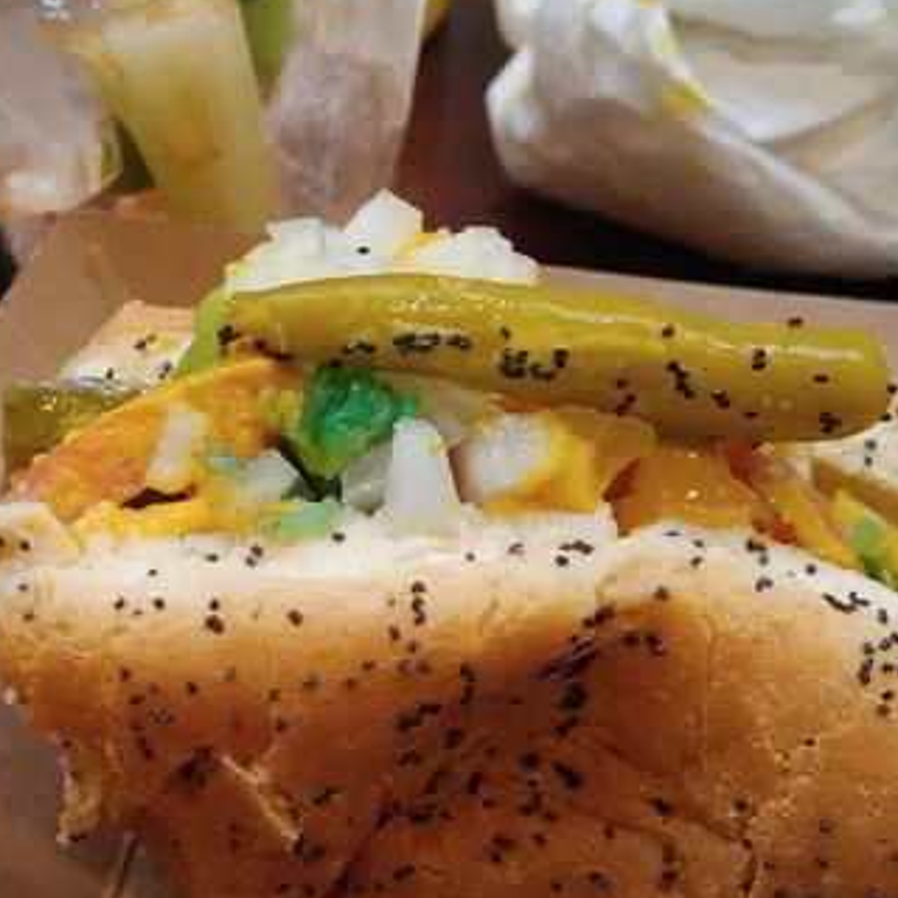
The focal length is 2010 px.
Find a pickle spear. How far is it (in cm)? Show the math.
Pixel: (582, 354)
Edges: (228, 304), (890, 394)
Apparent size = √((890 − 228)² + (394 − 304)²) = 668 px
Real size ≈ 9.4 cm
Depth = focal length × real size / apparent size = 2010 × 9.4 / 668 = 28.3 cm
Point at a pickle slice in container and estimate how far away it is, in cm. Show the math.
Pixel: (189, 102)
Edges: (141, 7), (248, 223)
Apparent size = √((248 − 141)² + (223 − 7)²) = 241 px
Real size ≈ 4.3 cm
Depth = focal length × real size / apparent size = 2010 × 4.3 / 241 = 35.9 cm
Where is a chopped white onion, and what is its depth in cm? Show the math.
Pixel: (472, 256)
Edges: (402, 253), (534, 262)
Apparent size = √((534 − 402)² + (262 − 253)²) = 132 px
Real size ≈ 2.0 cm
Depth = focal length × real size / apparent size = 2010 × 2.0 / 132 = 30.5 cm
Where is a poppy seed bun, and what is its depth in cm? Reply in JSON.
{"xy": [537, 756], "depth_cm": 29.9}
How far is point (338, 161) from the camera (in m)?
0.412
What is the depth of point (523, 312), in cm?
28.1
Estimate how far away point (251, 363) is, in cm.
29.0
